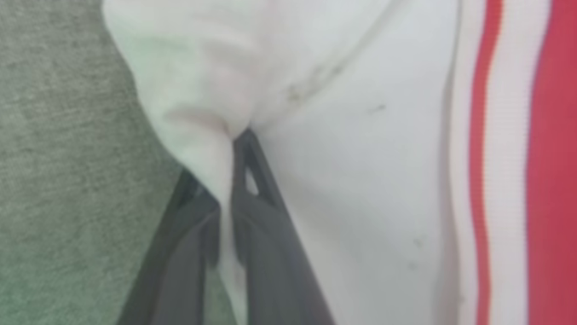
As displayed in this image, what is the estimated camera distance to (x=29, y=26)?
0.246ft

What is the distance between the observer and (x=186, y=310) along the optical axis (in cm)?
6.4

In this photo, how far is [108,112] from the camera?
82 mm

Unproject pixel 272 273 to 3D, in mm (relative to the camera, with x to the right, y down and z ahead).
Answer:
(-3, 18, 70)

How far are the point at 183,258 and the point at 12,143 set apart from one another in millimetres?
44

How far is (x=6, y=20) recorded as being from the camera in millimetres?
74

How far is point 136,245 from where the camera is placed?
9.0cm

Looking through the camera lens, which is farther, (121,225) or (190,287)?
(121,225)

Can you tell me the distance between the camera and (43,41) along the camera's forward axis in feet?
0.250

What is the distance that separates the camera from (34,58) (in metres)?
0.076

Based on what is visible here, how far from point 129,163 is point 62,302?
0.112 feet

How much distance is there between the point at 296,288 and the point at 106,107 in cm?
5.1

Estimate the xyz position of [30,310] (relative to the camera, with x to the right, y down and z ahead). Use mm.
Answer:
(-55, 32, 88)

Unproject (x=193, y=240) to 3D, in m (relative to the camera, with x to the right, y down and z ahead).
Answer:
(-0.016, 0.013, 0.072)

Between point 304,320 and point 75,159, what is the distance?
55 millimetres

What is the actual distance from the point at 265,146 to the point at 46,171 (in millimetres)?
46

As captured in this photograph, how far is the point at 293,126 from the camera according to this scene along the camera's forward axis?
0.309 feet

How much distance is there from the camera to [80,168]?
8.3 cm

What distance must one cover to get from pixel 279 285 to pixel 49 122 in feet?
0.181
